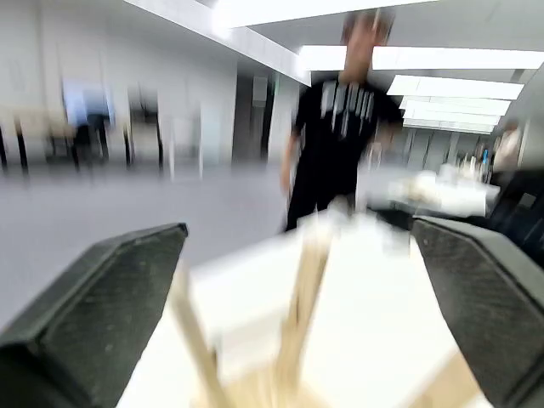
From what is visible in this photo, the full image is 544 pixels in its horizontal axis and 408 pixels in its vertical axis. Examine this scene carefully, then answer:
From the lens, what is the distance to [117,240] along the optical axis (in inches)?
2.61

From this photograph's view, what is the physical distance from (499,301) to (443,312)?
0.024m

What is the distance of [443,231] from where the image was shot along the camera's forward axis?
79mm

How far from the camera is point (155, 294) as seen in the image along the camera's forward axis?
0.077 m

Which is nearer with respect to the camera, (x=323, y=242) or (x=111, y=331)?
(x=111, y=331)

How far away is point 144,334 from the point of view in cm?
7.1

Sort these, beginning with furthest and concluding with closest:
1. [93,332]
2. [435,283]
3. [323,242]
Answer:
[323,242]
[435,283]
[93,332]

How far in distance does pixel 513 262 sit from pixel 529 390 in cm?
2.7

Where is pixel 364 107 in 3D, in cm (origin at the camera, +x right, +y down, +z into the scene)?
(29.7, -42.7, 100.7)

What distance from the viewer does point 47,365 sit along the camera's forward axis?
4.4 cm

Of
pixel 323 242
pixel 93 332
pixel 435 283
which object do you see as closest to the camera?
pixel 93 332

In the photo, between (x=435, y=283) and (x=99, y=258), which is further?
(x=435, y=283)

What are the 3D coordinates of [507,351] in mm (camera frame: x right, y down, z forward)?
(49, 30, 57)

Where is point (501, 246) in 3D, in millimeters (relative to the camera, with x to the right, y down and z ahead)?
(53, 7, 64)

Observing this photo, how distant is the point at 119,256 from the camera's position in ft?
0.202

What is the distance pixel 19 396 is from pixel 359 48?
1.180 m

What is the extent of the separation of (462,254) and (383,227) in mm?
1001

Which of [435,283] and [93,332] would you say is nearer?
[93,332]

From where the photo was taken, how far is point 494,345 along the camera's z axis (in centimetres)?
6.1

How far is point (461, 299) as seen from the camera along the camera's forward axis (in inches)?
2.81

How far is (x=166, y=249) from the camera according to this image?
8.4cm

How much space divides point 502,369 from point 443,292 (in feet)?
0.081
